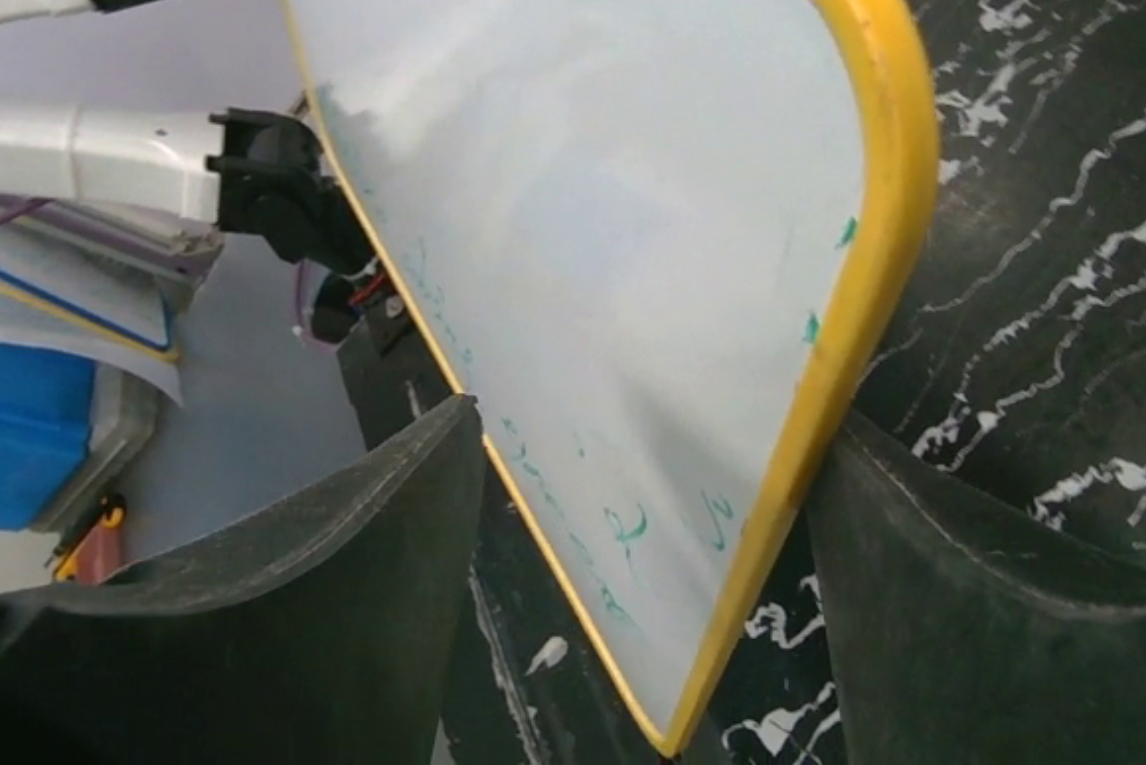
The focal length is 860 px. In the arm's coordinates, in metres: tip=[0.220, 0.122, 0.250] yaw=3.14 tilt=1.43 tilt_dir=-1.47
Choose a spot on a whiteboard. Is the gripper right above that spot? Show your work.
Whiteboard: pixel (629, 103)
Going straight down, the gripper lands at: (672, 432)
Offset right in the picture ≈ 0.025 m (measured parallel to the ground, though from here the point appears left of the landing spot)
Offset up in the picture ≈ 0.037 m
Picture right, in the arm's axes = (cos(yaw), sin(yaw)) = (cos(3.14), sin(3.14)) = (-1.000, 0.002)
Picture up, in the arm's axes = (-sin(yaw), cos(yaw)) = (-0.002, -1.000)
Move = offset right × picture right + offset up × picture up = 0.025 × (-1.000, 0.002) + 0.037 × (-0.002, -1.000) = (-0.025, -0.037) m
New position = tip + move = (0.220, 0.122) + (-0.025, -0.037) = (0.195, 0.085) m
Distance to move = √((-0.025)² + (-0.037)²) = 0.045 m
Lined up (within 0.02 m)? 0.045 ≥ 0.02, so no
